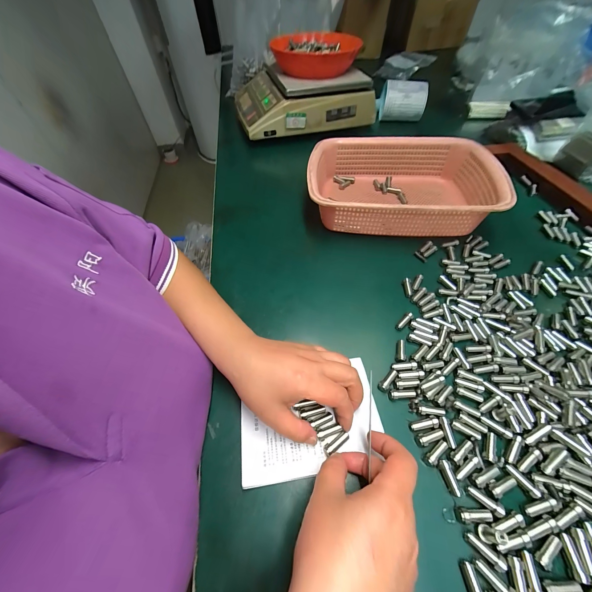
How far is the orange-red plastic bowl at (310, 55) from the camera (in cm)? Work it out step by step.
Endpoints: (269, 46), (362, 46)
True size ≈ 22.7 cm
Size in pixels = 362 - 269 = 93 px
Focal length ≈ 250 px
Distance = focal length × true size / size in pixels = 250 × 22.7 / 93 = 61.0 cm
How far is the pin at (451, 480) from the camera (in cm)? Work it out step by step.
Endpoints: (440, 459), (458, 497)
True size ≈ 3.7 cm
Size in pixels = √((458 - 440)² + (497 - 459)²) = 42 px
Distance = focal length × true size / size in pixels = 250 × 3.7 / 42 = 22.0 cm
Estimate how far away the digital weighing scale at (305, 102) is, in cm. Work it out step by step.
Endpoints: (235, 106), (374, 90)
True size ≈ 37.6 cm
Size in pixels = √((374 - 235)² + (106 - 90)²) = 140 px
Distance = focal length × true size / size in pixels = 250 × 37.6 / 140 = 67.1 cm
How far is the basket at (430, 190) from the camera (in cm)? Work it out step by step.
Endpoints: (306, 186), (513, 186)
True size ≈ 35.5 cm
Size in pixels = 513 - 306 = 207 px
Distance = focal length × true size / size in pixels = 250 × 35.5 / 207 = 42.9 cm
